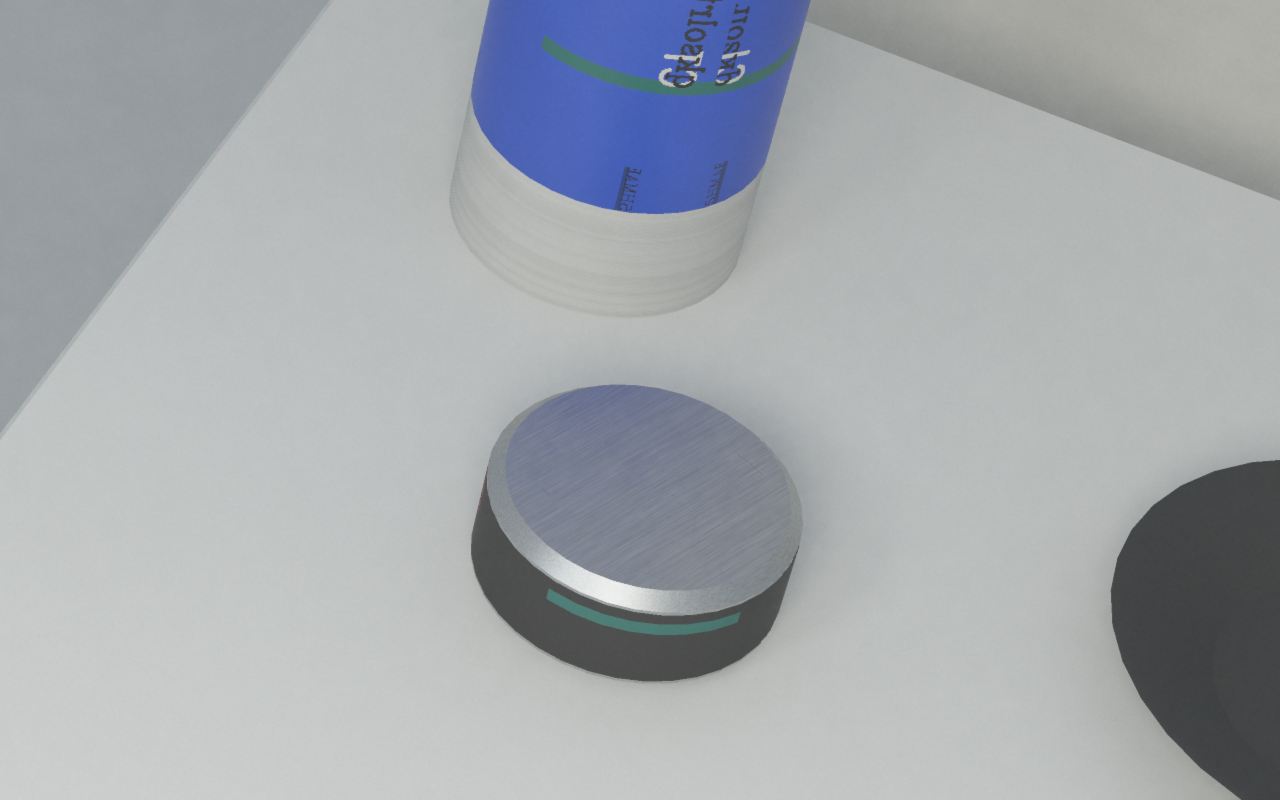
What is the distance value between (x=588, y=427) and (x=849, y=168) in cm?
19.4

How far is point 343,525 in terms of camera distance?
3.555 ft

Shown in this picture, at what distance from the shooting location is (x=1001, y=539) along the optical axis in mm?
1129

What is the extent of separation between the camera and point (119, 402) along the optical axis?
43.36 inches

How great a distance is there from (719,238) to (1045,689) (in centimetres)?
16.8

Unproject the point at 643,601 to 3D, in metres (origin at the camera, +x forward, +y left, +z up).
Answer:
(1.038, -0.001, -0.052)

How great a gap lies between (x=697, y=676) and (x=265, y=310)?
0.174 metres

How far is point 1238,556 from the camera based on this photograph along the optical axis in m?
1.128

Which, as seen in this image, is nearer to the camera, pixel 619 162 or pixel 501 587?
pixel 501 587

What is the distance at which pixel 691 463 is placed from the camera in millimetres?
1076

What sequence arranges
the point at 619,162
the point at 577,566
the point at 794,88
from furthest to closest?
the point at 794,88
the point at 619,162
the point at 577,566

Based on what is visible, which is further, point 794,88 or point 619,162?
point 794,88

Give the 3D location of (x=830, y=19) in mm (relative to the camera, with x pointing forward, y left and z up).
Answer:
(1398, -66, 131)

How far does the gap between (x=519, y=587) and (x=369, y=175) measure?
0.187m

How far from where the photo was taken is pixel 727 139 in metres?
1.131

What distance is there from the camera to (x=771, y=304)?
1184 mm

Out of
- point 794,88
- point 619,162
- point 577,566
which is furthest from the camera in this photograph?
point 794,88

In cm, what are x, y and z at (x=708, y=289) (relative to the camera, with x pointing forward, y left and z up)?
(117.8, -2.0, 3.2)

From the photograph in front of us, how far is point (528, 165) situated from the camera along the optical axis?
113.9cm

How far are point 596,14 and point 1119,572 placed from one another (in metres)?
0.207

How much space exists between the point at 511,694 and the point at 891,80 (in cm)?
30.7

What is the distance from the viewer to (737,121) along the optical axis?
44.44 inches
